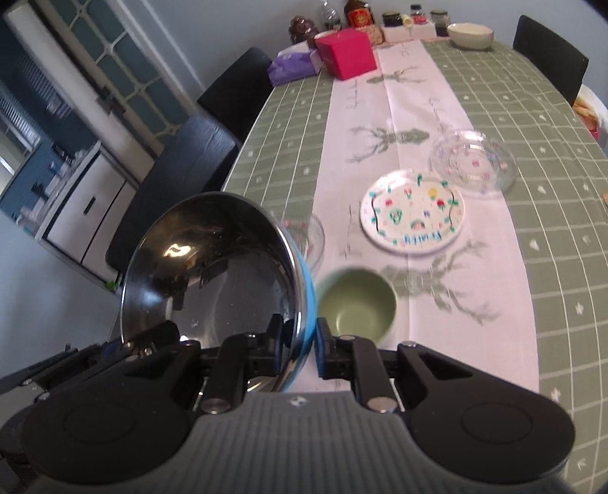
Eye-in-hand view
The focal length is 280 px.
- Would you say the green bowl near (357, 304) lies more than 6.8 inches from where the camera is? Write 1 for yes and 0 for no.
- 1
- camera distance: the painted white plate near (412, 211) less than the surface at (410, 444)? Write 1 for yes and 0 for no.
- 0
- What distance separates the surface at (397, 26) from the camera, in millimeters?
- ~682 millimeters.
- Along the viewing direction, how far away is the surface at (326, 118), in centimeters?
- ~57.8 centimeters.
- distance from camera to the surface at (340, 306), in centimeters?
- ~32.4 centimeters.
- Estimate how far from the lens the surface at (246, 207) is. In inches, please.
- ~5.6 inches.
